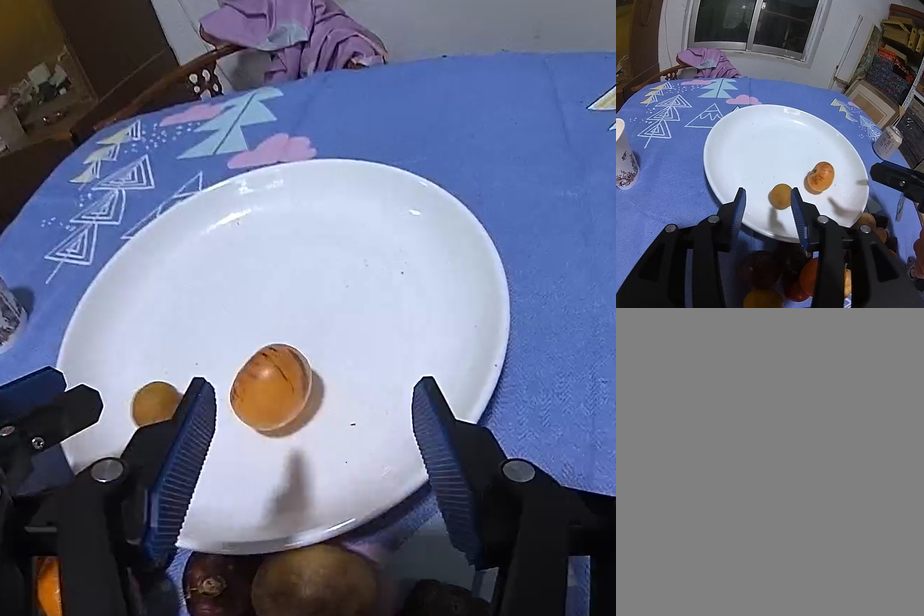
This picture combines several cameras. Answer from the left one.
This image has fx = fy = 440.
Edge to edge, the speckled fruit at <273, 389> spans 41 mm.
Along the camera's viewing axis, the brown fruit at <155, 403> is 202 mm out.
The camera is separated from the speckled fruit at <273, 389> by 184 mm.
